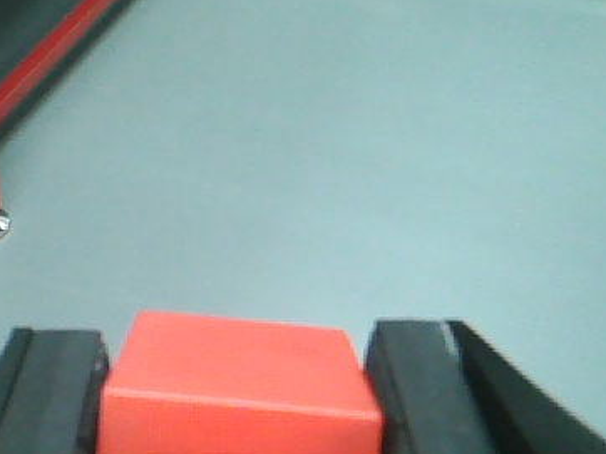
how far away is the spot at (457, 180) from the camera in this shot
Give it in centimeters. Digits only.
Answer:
179.4
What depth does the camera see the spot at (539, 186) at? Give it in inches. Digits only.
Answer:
71.2
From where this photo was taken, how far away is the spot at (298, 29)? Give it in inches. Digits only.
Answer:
86.8
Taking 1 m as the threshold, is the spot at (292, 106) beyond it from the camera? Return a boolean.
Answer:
True
